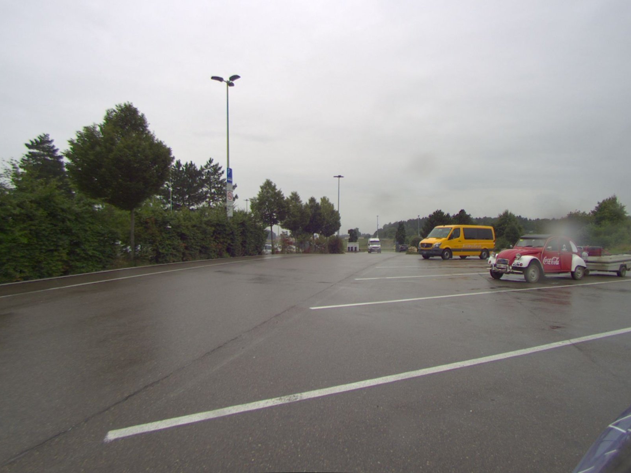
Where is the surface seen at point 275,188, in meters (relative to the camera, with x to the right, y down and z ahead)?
(-2.98, -3.47, 29.23)

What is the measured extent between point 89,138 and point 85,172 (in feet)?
4.04

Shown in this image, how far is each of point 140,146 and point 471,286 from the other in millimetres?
12543

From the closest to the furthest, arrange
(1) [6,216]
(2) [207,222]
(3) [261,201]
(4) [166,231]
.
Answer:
(1) [6,216], (4) [166,231], (2) [207,222], (3) [261,201]

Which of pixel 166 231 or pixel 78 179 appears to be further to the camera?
pixel 166 231

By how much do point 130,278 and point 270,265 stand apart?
5858 mm

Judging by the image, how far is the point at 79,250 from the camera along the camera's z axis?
12479mm

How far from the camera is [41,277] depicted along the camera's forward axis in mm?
11237

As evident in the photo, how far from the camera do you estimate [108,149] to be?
14.2 m

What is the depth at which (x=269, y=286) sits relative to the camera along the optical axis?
1003 centimetres

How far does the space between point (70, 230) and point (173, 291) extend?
566 cm

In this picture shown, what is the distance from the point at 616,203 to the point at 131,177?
8635cm

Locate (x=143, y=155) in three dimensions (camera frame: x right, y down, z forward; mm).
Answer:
(-6364, -2882, 14303)

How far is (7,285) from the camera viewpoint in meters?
10.2

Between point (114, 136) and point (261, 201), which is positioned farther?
point (261, 201)

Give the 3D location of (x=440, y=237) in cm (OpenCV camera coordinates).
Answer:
(818, 3, 2595)

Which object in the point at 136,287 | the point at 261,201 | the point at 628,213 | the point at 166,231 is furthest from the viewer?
the point at 628,213

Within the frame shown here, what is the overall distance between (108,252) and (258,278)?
5.80 meters

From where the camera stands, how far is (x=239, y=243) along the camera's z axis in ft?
75.7

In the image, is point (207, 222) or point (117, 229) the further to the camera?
point (207, 222)

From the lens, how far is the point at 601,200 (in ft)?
249

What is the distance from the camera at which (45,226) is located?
1129 cm

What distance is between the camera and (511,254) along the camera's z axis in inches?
499
